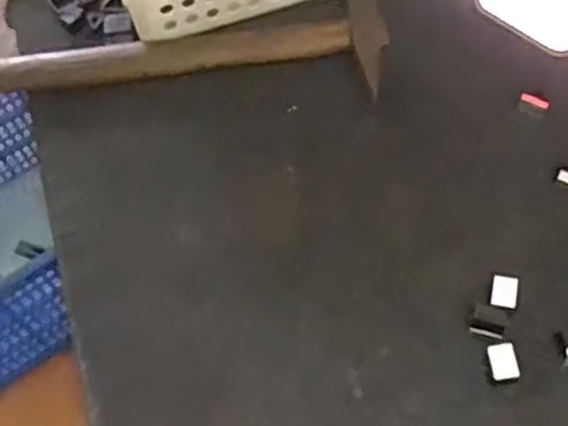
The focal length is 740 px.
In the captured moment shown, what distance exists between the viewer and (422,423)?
0.38 m

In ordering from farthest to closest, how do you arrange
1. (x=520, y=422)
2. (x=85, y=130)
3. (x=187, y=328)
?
(x=85, y=130), (x=187, y=328), (x=520, y=422)

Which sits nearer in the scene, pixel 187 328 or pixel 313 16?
pixel 187 328

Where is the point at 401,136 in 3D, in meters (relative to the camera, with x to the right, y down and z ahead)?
(0.070, -0.046, 0.438)

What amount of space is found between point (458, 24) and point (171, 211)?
221mm

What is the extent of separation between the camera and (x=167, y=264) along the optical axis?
1.397ft

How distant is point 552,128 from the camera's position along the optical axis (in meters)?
0.44

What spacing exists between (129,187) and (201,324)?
3.65 inches

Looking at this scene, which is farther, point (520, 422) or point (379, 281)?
point (379, 281)

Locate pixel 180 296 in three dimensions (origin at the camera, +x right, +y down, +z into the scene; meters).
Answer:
(-0.057, 0.045, 0.418)

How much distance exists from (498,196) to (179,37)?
0.756ft

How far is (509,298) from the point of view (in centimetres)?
38.7

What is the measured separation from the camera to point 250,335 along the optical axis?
40.7 cm

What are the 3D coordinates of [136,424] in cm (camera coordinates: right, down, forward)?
(-7.4, 10.4, 38.5)

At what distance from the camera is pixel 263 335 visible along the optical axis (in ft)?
1.33

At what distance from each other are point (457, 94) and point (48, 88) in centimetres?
25.6

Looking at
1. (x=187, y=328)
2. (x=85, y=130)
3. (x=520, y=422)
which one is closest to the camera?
(x=520, y=422)

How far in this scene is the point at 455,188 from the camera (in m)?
0.43

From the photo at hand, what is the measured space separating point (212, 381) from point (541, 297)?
0.18 m

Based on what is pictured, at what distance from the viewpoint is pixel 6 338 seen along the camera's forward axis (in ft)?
3.49

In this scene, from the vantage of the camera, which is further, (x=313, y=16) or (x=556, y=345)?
(x=313, y=16)

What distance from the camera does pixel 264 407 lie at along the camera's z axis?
388 mm

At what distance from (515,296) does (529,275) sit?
2.3cm
